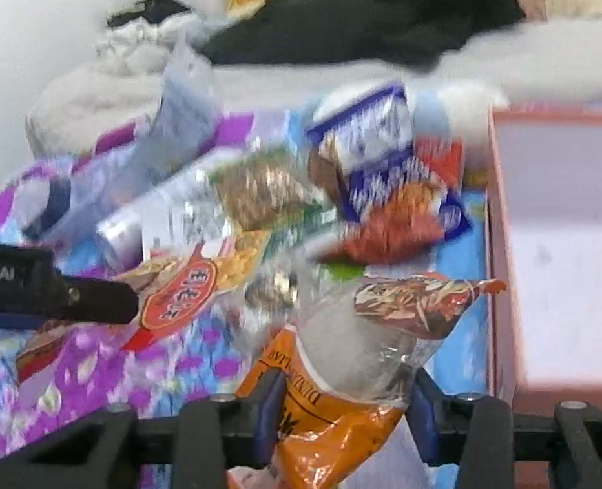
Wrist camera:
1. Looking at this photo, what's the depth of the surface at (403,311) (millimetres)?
134 millimetres.
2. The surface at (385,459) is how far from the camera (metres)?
0.261 metres.
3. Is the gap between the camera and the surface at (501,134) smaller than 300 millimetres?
No.
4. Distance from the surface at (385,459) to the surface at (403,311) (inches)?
6.6 inches.
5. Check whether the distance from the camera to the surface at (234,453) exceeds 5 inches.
No.
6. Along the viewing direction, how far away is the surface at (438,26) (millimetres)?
801 millimetres.
